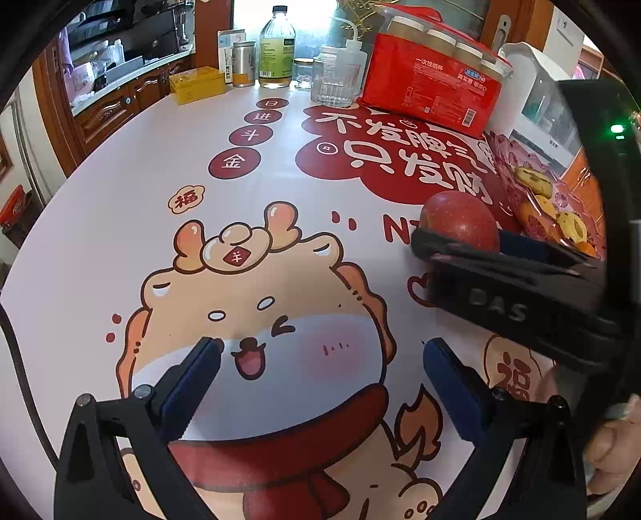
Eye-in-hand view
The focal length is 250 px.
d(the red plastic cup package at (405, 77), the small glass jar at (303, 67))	206 millimetres
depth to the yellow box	330 millimetres
